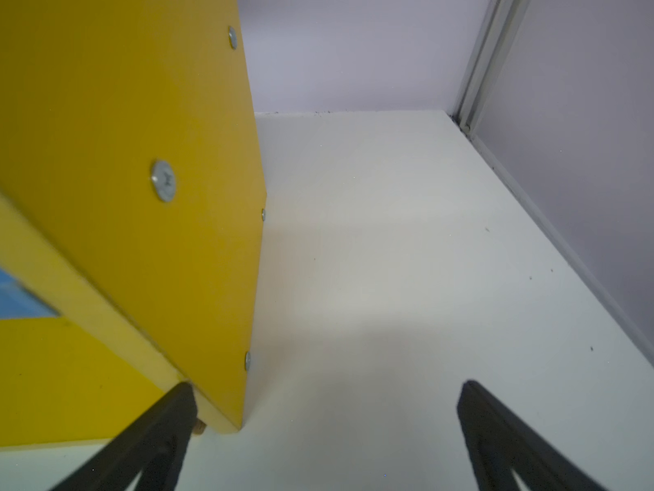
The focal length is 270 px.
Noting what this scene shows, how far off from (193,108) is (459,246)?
235mm

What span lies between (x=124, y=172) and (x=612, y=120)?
388 mm

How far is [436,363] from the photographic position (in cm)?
18.9

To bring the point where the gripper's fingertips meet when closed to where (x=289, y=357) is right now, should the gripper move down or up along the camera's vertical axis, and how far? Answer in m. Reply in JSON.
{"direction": "down", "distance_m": 0.022}

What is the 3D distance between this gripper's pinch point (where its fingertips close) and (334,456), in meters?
0.08

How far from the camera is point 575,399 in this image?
0.18 meters

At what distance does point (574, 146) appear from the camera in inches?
11.83

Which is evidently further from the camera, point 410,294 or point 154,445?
point 410,294

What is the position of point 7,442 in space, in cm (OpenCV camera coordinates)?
(-17.3, 10.0, 14.8)

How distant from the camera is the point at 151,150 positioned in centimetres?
7.6

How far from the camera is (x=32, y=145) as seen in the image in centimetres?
4.3

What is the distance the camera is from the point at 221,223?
136 mm

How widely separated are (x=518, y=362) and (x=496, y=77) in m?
0.38

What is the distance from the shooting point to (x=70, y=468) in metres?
0.15

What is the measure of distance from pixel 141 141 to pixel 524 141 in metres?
0.43

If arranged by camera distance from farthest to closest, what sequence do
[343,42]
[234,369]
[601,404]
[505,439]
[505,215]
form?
[343,42] > [505,215] > [601,404] > [234,369] > [505,439]

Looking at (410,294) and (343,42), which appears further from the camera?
(343,42)

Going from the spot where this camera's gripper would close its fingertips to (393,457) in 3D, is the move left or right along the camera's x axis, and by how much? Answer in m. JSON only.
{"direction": "right", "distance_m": 0.038}

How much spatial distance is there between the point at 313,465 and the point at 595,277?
0.32 meters

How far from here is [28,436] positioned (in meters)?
0.15

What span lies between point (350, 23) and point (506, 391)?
1.361 feet

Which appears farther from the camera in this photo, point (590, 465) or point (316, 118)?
point (316, 118)

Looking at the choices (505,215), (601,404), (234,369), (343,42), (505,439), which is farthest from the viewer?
(343,42)

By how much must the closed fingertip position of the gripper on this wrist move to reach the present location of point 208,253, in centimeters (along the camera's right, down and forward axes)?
(-5.0, -4.6, 2.1)

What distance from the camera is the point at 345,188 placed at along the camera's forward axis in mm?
303

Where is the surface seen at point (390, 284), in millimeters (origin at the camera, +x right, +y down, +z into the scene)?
(52, 30, 227)

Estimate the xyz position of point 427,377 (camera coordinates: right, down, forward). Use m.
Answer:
(0.066, 0.081, 0.183)
